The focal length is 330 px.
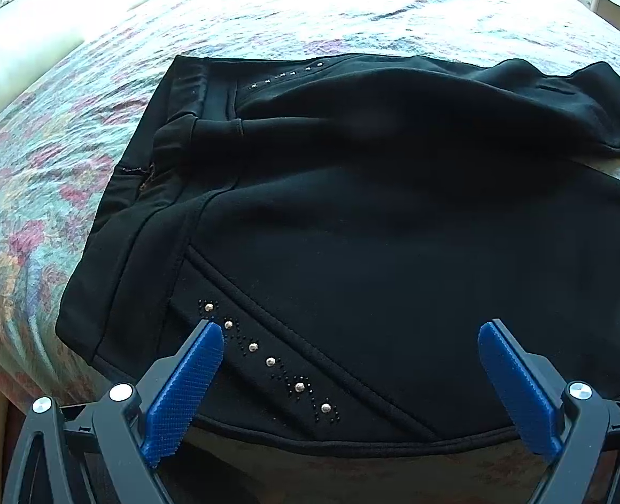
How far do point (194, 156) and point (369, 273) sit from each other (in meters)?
0.166

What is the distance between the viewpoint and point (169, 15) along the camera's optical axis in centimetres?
65.2

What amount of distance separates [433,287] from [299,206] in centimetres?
9.4

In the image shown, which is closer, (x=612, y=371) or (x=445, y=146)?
(x=612, y=371)

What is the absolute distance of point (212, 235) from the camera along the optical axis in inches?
7.58

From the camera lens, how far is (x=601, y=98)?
0.831ft

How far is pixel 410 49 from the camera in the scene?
35.8cm

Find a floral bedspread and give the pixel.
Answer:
(30, 173)

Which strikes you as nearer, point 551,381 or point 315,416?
point 551,381

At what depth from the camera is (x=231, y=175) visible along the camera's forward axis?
0.772ft

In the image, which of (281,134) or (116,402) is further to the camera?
(281,134)

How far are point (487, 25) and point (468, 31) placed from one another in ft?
0.276

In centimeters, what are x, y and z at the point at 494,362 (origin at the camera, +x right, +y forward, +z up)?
(6.0, 9.2, -3.8)

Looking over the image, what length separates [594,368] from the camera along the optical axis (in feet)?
0.428

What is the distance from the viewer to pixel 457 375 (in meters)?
0.145

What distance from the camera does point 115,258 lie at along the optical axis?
7.48 inches

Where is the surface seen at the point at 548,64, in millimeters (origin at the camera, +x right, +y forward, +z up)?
(353, 338, 283)

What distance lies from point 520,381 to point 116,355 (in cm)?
20.0
